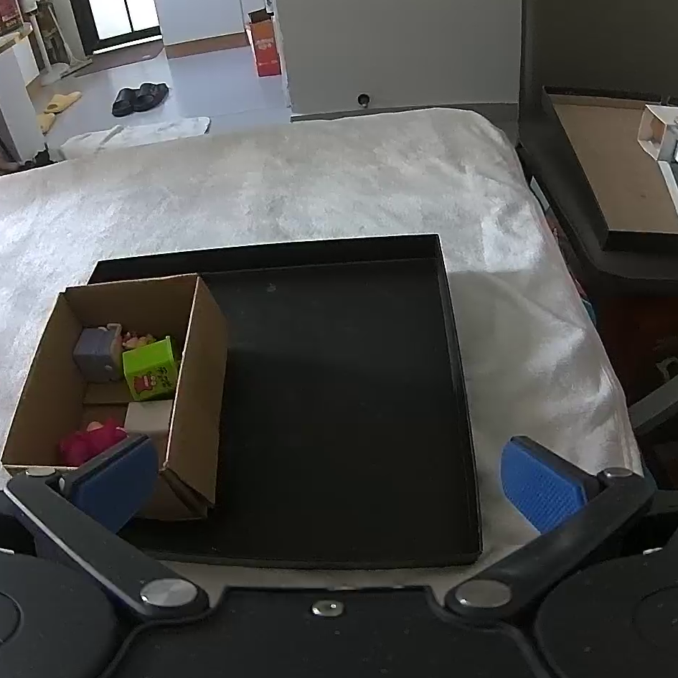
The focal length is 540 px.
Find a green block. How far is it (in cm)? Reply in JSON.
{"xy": [147, 367], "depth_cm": 43.0}
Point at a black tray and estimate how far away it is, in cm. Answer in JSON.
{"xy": [346, 438], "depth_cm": 43.6}
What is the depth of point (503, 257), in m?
0.565
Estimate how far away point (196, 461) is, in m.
0.367
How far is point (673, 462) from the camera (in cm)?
67.1
